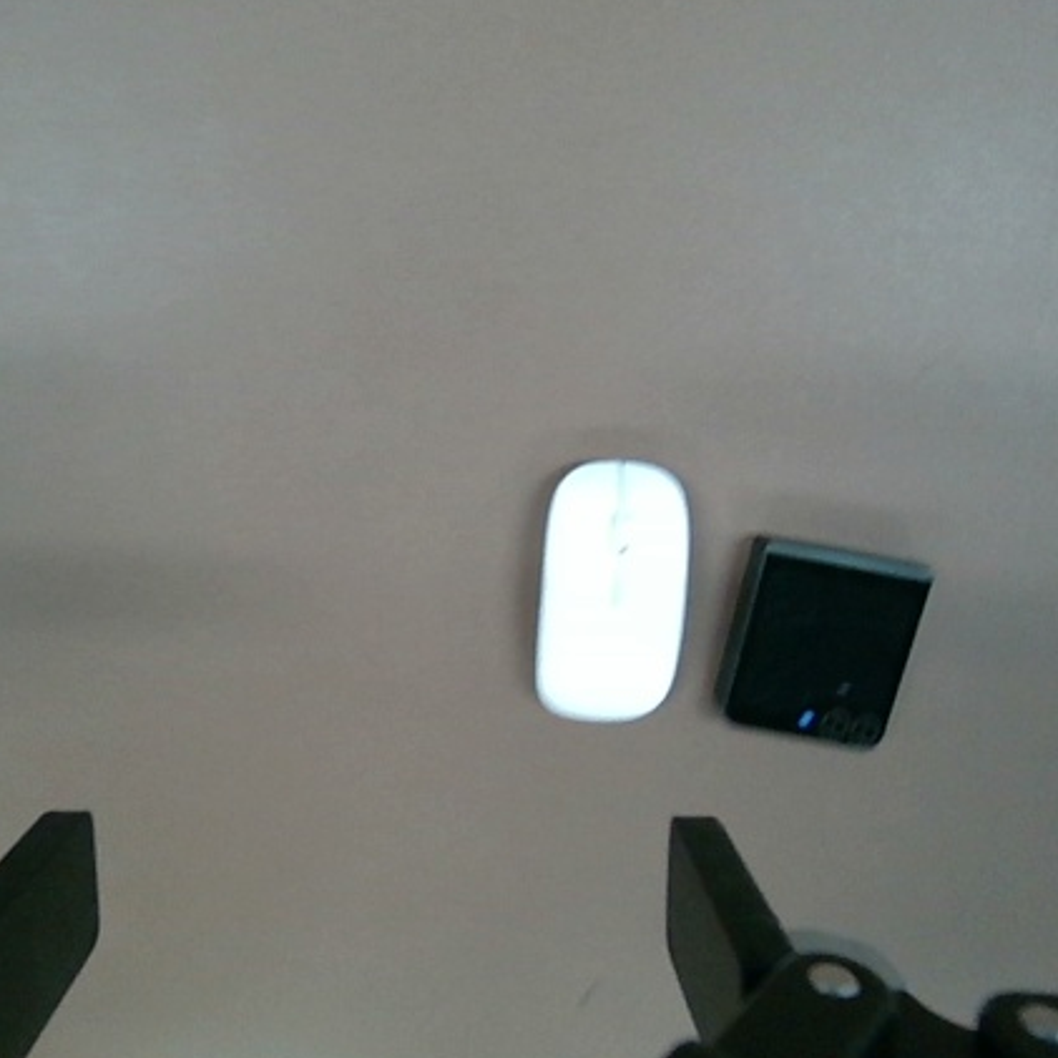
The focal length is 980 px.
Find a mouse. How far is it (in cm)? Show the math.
Location: (609, 586)
Edge pixels: (603, 722), (623, 462)
Apparent span = √((623 − 603)² + (722 − 462)²) = 261 px
True span ≈ 11.3 cm
Distance from the camera = focal length × true span / apparent span = 980 × 11.3 / 261 = 42.4 cm
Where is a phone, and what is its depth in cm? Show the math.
Location: (825, 639)
Edge pixels: (800, 734), (843, 551)
Apparent span = √((843 − 800)² + (734 − 551)²) = 188 px
True span ≈ 8.2 cm
Distance from the camera = focal length × true span / apparent span = 980 × 8.2 / 188 = 42.7 cm
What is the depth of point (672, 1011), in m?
0.46
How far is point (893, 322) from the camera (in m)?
0.40
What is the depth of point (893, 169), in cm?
38.3
